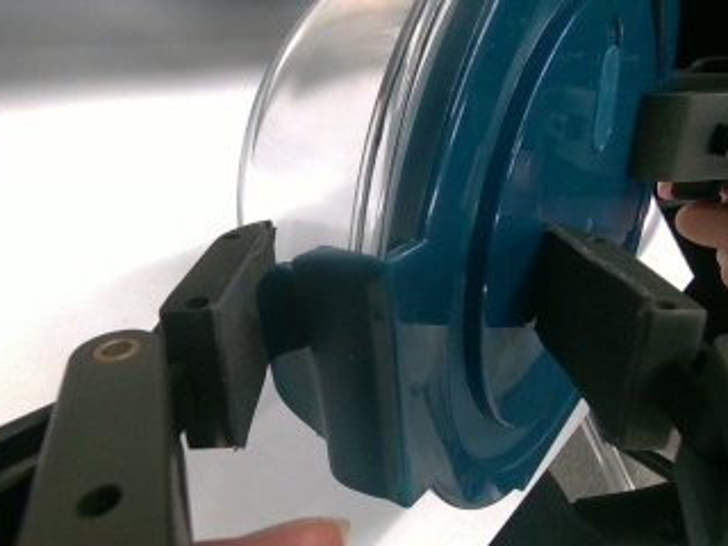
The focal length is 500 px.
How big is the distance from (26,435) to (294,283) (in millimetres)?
45

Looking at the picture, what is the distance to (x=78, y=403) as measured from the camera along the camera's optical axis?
0.06 m

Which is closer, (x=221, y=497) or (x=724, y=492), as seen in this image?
(x=724, y=492)

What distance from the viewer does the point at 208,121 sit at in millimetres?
216

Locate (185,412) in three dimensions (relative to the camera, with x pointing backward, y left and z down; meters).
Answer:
(-0.077, 0.028, 0.022)

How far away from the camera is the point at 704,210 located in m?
0.21

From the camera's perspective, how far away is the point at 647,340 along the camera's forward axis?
7.4 centimetres

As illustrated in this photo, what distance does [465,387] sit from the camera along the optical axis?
0.10 metres

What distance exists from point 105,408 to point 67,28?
0.19 metres

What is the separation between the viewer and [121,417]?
5.9cm

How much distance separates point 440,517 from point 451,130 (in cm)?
20.4

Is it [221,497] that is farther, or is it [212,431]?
[221,497]

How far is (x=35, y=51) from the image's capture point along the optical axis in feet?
0.60

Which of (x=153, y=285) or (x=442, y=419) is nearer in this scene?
(x=442, y=419)

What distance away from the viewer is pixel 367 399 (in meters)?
0.09

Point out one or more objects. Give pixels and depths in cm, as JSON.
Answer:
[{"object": "dark teal clip-lock lid", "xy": [515, 260], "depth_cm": 10.1}]

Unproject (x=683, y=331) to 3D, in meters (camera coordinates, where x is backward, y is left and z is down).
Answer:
(-0.073, -0.049, 0.009)

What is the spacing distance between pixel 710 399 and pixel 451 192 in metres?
0.05
